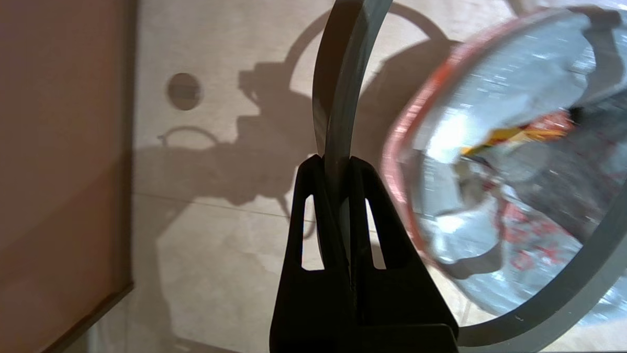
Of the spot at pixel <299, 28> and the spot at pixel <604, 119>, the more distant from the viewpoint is the spot at pixel <299, 28>.
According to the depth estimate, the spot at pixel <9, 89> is 13.4 inches from the camera.
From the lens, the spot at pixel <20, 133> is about 14.1 inches away.
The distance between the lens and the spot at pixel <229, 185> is 22.5 inches.
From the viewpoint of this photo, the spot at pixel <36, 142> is 14.9 inches away.
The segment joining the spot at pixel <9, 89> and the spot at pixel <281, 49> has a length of 13.5 inches.
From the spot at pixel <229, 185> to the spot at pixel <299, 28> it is 10.8 inches.
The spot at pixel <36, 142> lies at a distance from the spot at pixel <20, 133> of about 0.9 inches.
